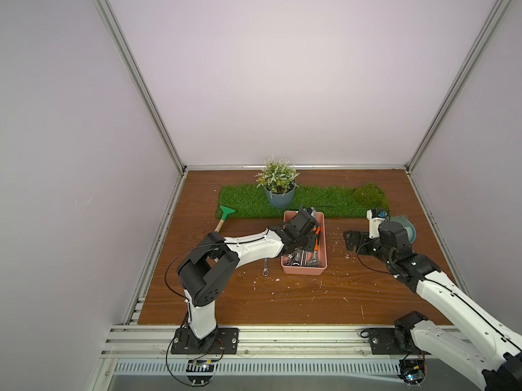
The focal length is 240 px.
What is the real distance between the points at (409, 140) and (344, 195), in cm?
39.7
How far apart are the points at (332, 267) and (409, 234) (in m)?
0.346
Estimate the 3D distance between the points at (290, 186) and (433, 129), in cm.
67.8
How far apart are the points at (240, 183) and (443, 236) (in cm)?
92.0
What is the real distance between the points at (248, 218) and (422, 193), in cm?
84.8
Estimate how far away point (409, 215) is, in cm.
102.2
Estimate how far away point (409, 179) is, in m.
1.209
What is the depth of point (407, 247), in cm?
60.8
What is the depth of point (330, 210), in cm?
104.7
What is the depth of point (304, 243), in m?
0.794
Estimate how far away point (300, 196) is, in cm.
109.9
